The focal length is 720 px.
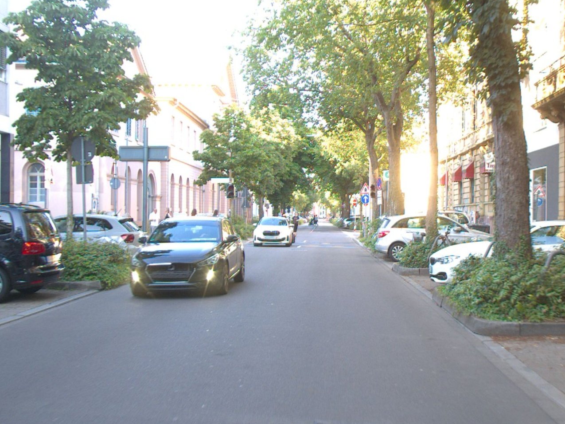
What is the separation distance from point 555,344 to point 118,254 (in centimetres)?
1135

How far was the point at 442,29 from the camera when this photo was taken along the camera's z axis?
1065cm

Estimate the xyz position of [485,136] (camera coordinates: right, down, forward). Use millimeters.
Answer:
(10348, -3663, 35872)

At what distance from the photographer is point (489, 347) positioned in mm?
8137

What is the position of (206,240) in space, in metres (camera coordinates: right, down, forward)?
(-1.50, 0.53, 14.26)

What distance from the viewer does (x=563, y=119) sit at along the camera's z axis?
2455cm

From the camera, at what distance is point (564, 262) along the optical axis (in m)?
10.6

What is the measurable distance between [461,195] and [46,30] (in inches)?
1302

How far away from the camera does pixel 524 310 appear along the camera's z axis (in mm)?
9041

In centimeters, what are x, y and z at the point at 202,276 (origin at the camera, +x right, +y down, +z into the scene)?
(-146, 112, 1329)

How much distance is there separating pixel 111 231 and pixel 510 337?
41.6 feet

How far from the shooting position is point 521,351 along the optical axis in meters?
7.90

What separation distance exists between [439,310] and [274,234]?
23.6 metres

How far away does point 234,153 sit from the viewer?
2166 inches

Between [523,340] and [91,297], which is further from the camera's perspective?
[91,297]

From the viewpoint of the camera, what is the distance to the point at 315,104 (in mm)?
37229

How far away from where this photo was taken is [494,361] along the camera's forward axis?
744 cm

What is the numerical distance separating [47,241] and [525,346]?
853 cm

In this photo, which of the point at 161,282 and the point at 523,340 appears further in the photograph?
the point at 161,282

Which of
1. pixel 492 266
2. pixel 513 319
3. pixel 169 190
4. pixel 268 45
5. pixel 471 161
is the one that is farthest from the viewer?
pixel 169 190

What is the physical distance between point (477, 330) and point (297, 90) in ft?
88.3

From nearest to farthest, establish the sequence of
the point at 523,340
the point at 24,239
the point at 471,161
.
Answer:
the point at 523,340, the point at 24,239, the point at 471,161
